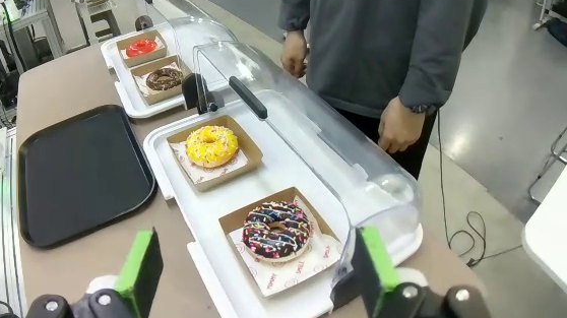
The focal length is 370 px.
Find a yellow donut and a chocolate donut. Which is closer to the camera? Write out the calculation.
Yellow donut: pixel (211, 144), depth ≈ 62.3 cm
Chocolate donut: pixel (276, 231), depth ≈ 48.9 cm
Depths: 48.9 < 62.3
Closer to the camera: chocolate donut
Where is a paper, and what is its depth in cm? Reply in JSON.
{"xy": [274, 277], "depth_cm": 44.7}
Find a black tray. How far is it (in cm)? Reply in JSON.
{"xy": [84, 171], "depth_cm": 66.0}
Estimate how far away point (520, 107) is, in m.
1.89
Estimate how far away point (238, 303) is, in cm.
42.2
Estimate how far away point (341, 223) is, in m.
0.51
